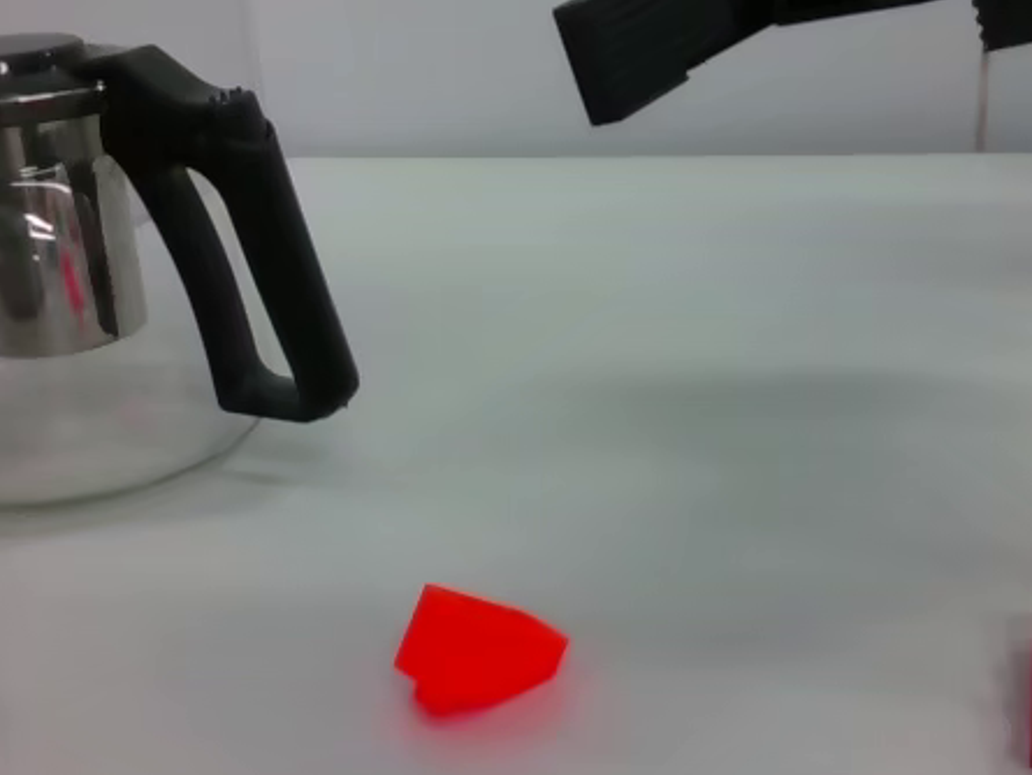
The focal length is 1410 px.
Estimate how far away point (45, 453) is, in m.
0.433
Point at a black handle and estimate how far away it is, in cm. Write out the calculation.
Location: (170, 124)
Edge pixels: (149, 48), (314, 419)
Size in the image = √((314 − 149)² + (419 − 48)²) = 406 px
Actual size ≈ 11.0 cm
Distance = focal length × actual size ÷ size in the image = 1410 × 11.0 ÷ 406 = 38.2 cm
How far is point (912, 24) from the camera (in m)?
0.712
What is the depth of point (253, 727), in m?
0.300
